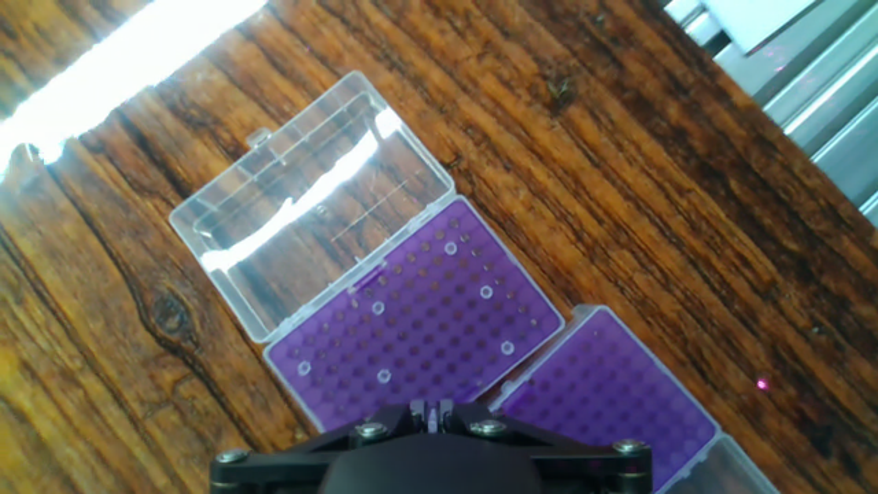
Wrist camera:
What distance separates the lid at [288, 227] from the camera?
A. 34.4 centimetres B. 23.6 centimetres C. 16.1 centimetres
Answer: A. 34.4 centimetres
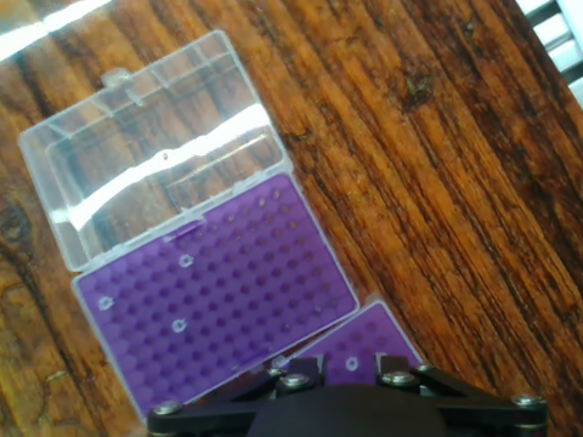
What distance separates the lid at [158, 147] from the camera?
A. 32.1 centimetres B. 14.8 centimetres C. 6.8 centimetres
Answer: A. 32.1 centimetres
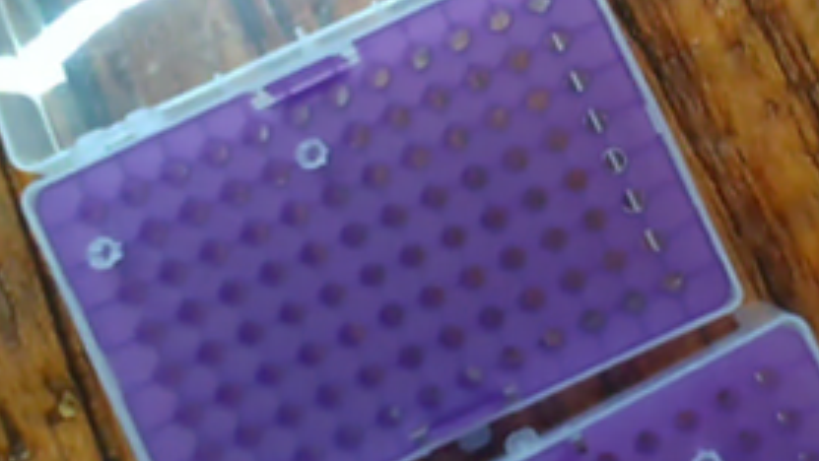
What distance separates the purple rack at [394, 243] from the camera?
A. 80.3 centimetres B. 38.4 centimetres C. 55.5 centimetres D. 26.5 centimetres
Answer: D. 26.5 centimetres
